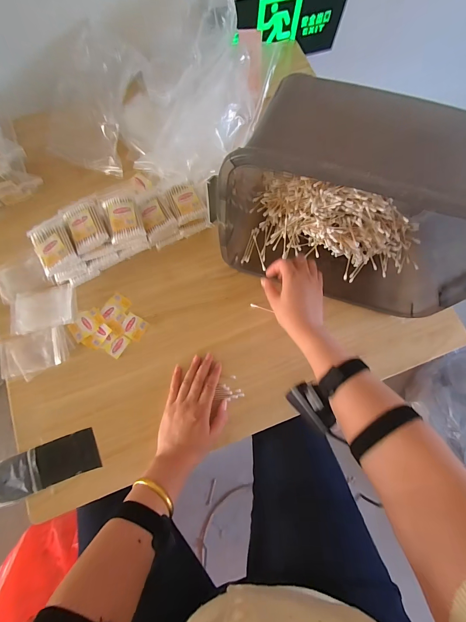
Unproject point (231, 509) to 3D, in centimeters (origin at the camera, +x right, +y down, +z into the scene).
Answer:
(-0.5, 59.8, 87.2)

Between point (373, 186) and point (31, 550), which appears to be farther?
point (31, 550)

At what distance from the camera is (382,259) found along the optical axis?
51.7 cm

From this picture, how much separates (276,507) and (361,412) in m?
0.232

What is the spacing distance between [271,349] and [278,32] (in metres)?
0.717

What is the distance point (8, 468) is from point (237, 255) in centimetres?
50.2

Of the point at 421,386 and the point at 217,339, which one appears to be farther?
the point at 421,386

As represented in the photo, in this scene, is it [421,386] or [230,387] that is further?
[421,386]

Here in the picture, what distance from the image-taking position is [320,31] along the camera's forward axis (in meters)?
0.690

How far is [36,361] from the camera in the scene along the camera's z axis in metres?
0.493

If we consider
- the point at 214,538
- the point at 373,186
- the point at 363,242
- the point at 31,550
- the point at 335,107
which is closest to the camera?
the point at 373,186

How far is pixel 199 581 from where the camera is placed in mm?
468

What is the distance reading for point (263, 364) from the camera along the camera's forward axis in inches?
19.26

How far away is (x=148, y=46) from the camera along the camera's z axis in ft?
1.760

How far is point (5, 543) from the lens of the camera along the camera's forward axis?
1084 millimetres

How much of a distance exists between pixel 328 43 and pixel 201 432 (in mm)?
939

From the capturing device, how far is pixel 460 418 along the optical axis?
32.06 inches

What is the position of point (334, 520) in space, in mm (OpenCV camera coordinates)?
(146, 301, 417)

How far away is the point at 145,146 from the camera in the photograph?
0.567 metres

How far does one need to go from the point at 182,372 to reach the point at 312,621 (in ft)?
1.113

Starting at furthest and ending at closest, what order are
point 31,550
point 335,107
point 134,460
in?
point 31,550 → point 134,460 → point 335,107

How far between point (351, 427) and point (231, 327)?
25.3 centimetres

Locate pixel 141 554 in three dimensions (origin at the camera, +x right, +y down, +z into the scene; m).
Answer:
(-0.100, 0.268, 0.318)
